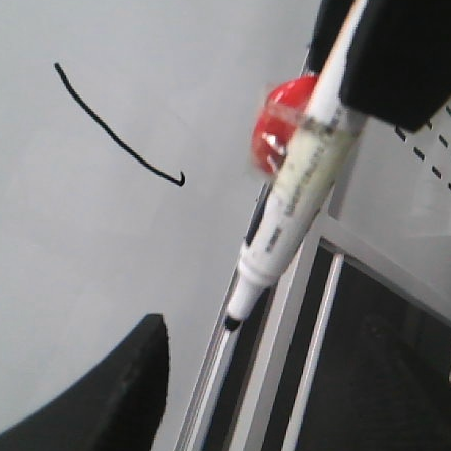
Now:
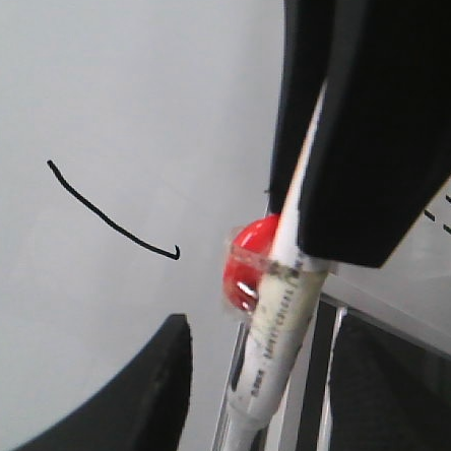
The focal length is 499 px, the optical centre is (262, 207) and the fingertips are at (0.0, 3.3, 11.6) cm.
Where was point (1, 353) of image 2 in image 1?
out of view
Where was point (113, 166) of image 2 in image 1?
[122, 79]
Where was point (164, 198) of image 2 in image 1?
[172, 121]
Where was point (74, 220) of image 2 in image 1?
[79, 133]
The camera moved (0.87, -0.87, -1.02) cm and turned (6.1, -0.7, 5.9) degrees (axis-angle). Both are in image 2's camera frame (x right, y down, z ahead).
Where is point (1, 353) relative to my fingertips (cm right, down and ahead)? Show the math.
Match in image 1: out of view, so can't triangulate
Depth by eye: about 25.7 cm
Right of the camera: about -13.3 cm
Down from the camera: about 7.4 cm
From the fingertips = (right, down, depth) - fingertips = (-13.3, 7.4, 25.7) - (0.0, 3.3, 11.6) = (-13.3, 4.1, 14.1) cm
Would the fingertips close on that exact spot? no
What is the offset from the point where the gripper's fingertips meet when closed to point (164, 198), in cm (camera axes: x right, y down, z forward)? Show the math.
Match in image 1: (172, 121)
Lens distortion: small
Corrected for the turn = (172, 121) rotated by (-6.1, 0.7, -5.9) degrees = (174, 184)
Parallax in y = 184 - 198 = -14 px
Pixels from centre = 184 - 207 = -23 px
Depth = (focal length * move down - pixels from centre * move ahead) / parallax = (499 * (-0.87) - (-23) * (-1.02)) / (-14) = (-434.13 - 23.46) / (-14) = -457.59 / (-14) = 32.7 cm
Right of the camera = (x - centre x) * depth / focal length = (164 - 262) * 32.7 / 499 = -6.4 cm
Down from the camera = (y - centre y) * depth / focal length = (198 - 207) * 32.7 / 499 = -0.6 cm
From the fingertips = (right, down, depth) - fingertips = (-6.4, -0.6, 32.7) - (0.0, 3.3, 11.6) = (-6.4, -3.9, 21.1) cm
Would the fingertips close on that exact spot? no
